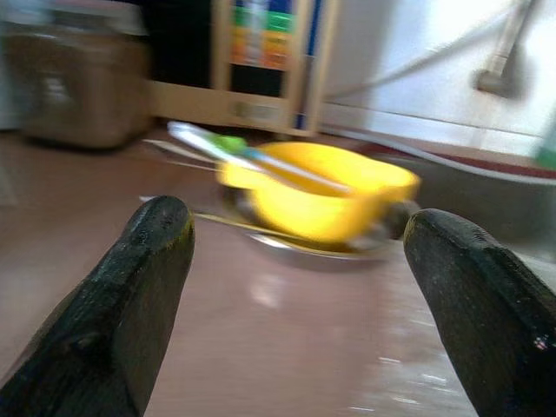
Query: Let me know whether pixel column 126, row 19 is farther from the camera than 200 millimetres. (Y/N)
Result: Y
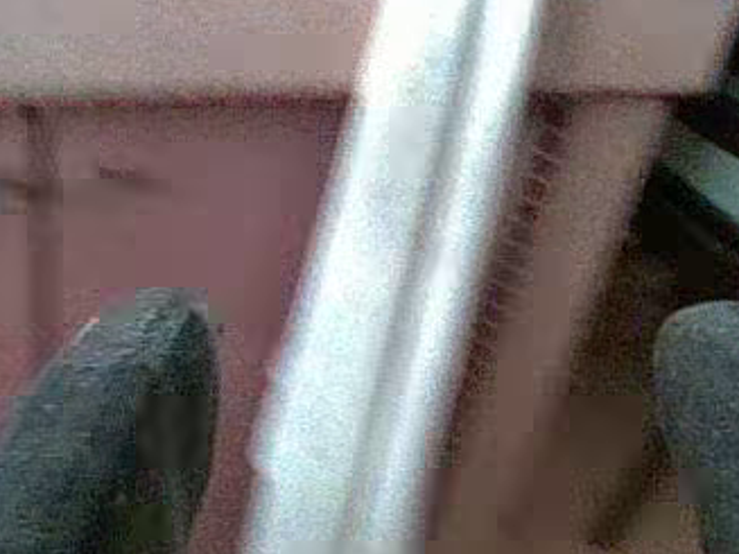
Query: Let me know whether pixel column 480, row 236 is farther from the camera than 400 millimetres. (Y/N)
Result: Y
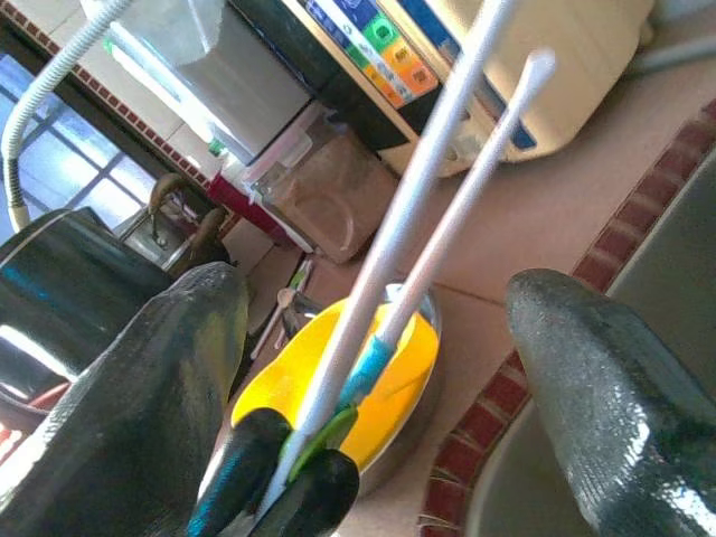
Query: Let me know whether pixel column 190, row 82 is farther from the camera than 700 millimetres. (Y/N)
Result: N
